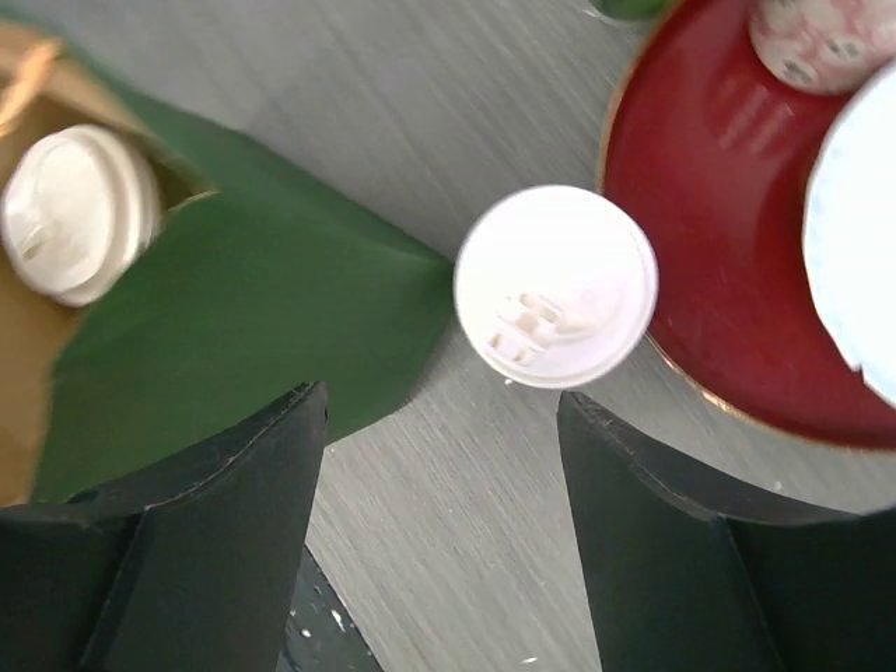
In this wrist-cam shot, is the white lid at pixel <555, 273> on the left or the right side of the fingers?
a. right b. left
a.
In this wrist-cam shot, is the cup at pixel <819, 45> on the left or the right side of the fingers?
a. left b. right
b.
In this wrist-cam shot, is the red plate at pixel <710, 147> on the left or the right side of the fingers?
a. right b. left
a.
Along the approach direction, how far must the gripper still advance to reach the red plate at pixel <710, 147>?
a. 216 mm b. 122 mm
a.
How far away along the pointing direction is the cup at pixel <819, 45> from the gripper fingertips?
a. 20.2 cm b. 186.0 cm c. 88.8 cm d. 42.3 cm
a.
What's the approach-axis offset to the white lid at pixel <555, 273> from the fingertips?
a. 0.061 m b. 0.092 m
b.
